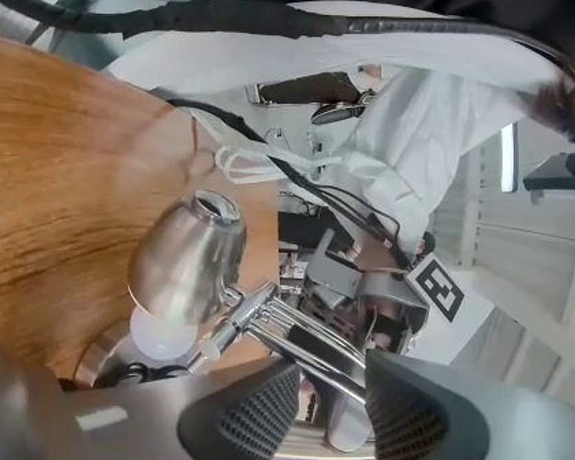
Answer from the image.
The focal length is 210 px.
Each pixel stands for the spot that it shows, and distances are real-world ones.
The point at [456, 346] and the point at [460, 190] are 3.0 m apart.
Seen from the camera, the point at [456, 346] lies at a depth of 2.7 m.
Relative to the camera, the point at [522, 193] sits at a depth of 1.4 m.
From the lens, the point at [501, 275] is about 1.6 m away.
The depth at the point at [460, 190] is 2.8 m.
